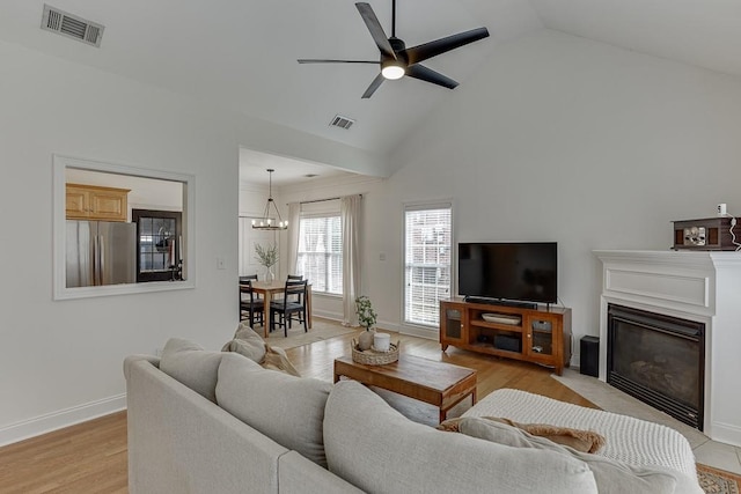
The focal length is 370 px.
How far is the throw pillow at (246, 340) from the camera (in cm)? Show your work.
Edge pixels: (224, 345), (263, 358)
Physical size ≈ 23.2 cm
Size in pixels = √((263 - 224)² + (358 - 345)²) = 41 px
Distance = focal length × physical size / size in pixels = 370 × 23.2 / 41 = 209.4 cm
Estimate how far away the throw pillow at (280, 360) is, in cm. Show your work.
Edge pixels: (259, 363), (301, 375)
Physical size ≈ 24.5 cm
Size in pixels = √((301 - 259)² + (375 - 363)²) = 44 px
Distance = focal length × physical size / size in pixels = 370 × 24.5 / 44 = 206.0 cm
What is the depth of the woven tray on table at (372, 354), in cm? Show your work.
Edge pixels: (351, 352), (400, 353)
Physical size ≈ 40.1 cm
Size in pixels = √((400 - 351)² + (353 - 352)²) = 49 px
Distance = focal length × physical size / size in pixels = 370 × 40.1 / 49 = 302.8 cm
